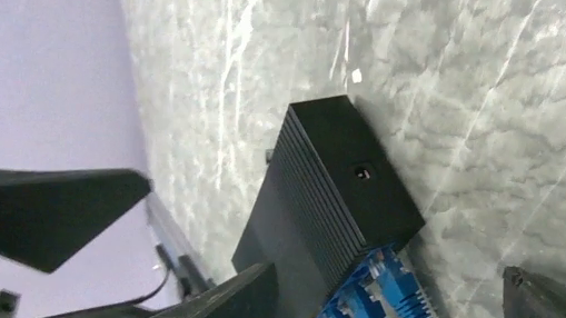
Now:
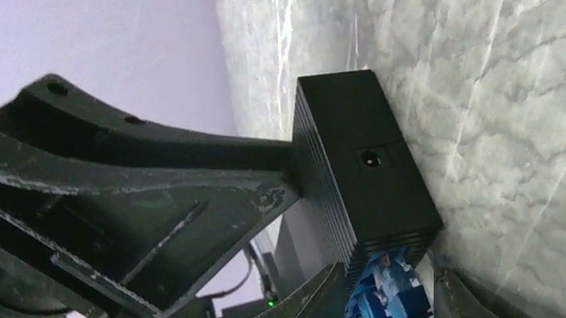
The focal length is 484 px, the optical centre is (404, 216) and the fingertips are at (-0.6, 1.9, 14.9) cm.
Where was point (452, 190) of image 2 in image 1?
[456, 178]
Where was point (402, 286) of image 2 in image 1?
[396, 274]
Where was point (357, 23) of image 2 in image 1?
[349, 32]
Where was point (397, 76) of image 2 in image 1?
[398, 80]
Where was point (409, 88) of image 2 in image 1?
[412, 91]
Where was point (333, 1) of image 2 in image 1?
[317, 9]
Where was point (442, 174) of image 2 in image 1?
[445, 164]
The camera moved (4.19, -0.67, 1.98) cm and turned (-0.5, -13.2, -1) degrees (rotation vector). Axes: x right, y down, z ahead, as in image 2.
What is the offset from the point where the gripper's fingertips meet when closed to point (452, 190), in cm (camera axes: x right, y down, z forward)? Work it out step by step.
Match in image 1: (456, 178)
Lens distortion: small
Without the rotation = (456, 178) rotated by (0.5, 13.2, 1) degrees = (575, 174)
Shift in x = 575 − 452 = 123 px
Pixels from centre = 575 − 404 = 171 px
Depth = (focal length × move right − pixels from centre × move ahead) / shift = (484 × 4.19 − 171 × 1.98) / 123 = (2027.96 − 338.58) / 123 = 1689.38 / 123 = 13.7 cm
Right of the camera = (x − centre x) × depth / focal length = (452 − 404) × 13.7 / 484 = 1.4 cm
Down from the camera = (y − centre y) × depth / focal length = (190 − 216) × 13.7 / 484 = -0.7 cm
Offset = (right, down, depth) − fingertips = (1.4, -0.7, 13.7) − (-0.6, 1.9, 14.9) = (2.0, -2.6, -1.2) cm
Between the fingers? no
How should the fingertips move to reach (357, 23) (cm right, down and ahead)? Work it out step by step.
Match in image 1: (349, 32)
Lens distortion: small
Without the rotation = (349, 32) rotated by (0.5, 13.2, 1) degrees = (464, 27)
Shift in x = 464 − 357 = 107 px
Pixels from centre = 464 − 404 = 60 px
Depth = (focal length × move right − pixels from centre × move ahead) / shift = (484 × 4.19 − 60 × 1.98) / 107 = (2027.96 − 118.8) / 107 = 1909.16 / 107 = 17.8 cm
Right of the camera = (x − centre x) × depth / focal length = (357 − 404) × 17.8 / 484 = -1.7 cm
Down from the camera = (y − centre y) × depth / focal length = (23 − 216) × 17.8 / 484 = -7.1 cm
Offset = (right, down, depth) − fingertips = (-1.7, -7.1, 17.8) − (-0.6, 1.9, 14.9) = (-1.1, -9.0, 2.9) cm
Between the fingers? no
